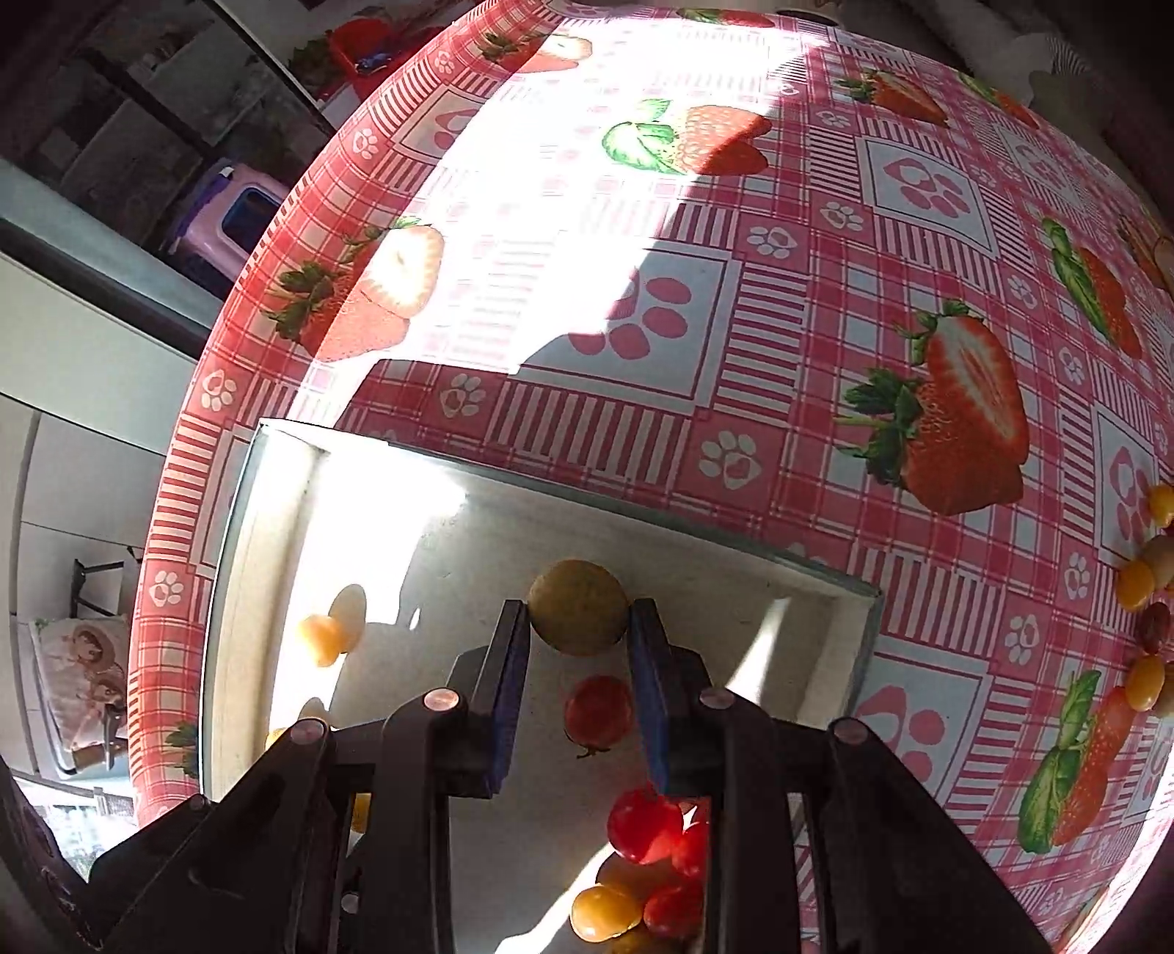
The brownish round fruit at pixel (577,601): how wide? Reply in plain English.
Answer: The estimated width of the brownish round fruit at pixel (577,601) is 27 mm.
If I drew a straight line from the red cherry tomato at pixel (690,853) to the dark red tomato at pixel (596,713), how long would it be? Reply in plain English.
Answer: Taking depth into account, the red cherry tomato at pixel (690,853) and the dark red tomato at pixel (596,713) are 53 mm apart.
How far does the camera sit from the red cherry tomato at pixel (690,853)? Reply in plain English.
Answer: In this image, the depth of the red cherry tomato at pixel (690,853) is roughly 96 mm.
